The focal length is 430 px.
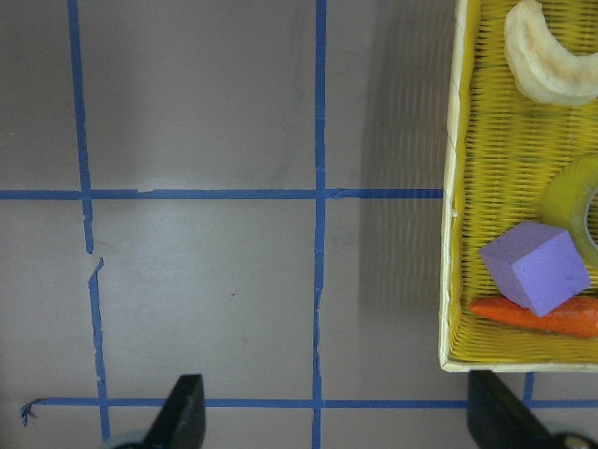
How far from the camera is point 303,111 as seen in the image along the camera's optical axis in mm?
433

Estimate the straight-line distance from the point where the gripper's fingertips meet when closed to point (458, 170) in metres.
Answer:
0.288

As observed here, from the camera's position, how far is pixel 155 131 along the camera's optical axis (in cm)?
43.9

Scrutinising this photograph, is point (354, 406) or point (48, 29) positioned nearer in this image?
point (48, 29)

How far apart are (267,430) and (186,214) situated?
26.4 cm

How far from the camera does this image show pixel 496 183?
0.436m

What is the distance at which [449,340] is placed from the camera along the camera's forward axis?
15.75 inches

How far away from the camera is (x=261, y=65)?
42.6 centimetres

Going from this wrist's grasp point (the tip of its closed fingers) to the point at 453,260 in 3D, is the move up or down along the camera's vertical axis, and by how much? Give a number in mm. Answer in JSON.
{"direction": "up", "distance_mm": 26}

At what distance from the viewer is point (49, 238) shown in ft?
1.511

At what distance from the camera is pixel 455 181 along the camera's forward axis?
1.252 feet

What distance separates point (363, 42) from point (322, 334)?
30.4 centimetres

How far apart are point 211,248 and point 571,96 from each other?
1.214 feet

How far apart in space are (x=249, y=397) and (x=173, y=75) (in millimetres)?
354

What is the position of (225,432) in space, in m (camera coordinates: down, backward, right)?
(0.238, -0.499, -0.086)

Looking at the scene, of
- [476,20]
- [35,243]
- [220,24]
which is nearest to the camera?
[476,20]

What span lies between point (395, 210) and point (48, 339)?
40.7cm

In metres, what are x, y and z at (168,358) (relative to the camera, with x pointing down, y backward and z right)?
(0.148, -0.484, -0.147)

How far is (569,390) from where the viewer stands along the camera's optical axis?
484mm

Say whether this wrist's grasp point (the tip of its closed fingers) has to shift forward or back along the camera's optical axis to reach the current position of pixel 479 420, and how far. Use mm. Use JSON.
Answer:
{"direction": "back", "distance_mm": 24}

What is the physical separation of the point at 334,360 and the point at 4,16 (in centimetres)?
48.6

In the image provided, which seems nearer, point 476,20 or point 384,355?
point 476,20

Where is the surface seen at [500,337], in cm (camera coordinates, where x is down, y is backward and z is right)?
(11.1, -43.3, 20.0)

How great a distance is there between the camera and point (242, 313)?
0.473 m

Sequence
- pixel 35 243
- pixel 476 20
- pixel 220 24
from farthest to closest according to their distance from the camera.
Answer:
pixel 35 243, pixel 220 24, pixel 476 20

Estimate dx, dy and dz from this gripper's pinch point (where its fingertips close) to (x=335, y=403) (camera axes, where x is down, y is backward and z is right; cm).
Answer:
(14.3, -33.0, 2.8)
